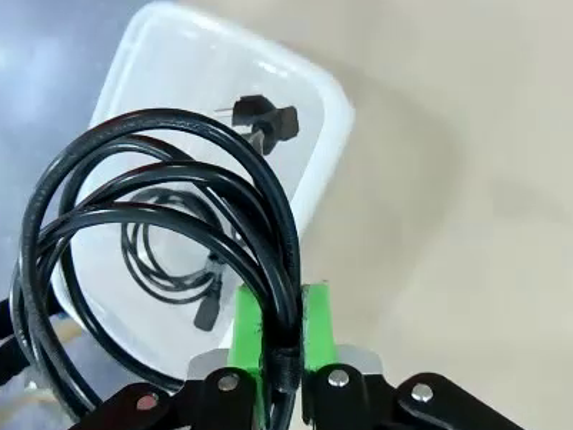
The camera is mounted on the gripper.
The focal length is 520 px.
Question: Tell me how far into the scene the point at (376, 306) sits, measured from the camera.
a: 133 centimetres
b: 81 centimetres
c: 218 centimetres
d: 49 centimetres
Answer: d: 49 centimetres

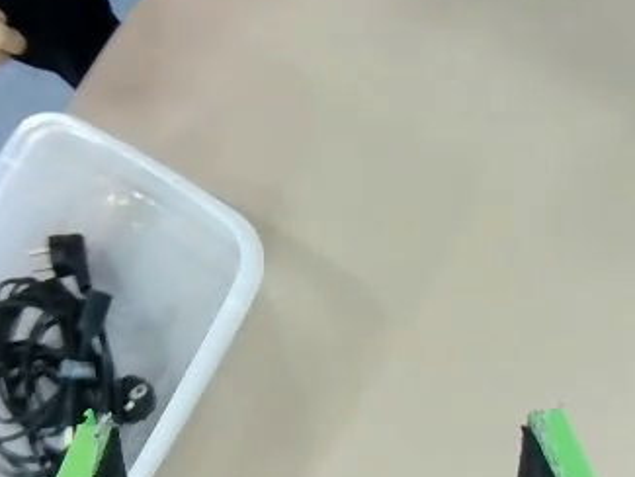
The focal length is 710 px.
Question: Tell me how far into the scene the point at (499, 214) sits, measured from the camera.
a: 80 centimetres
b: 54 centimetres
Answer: b: 54 centimetres

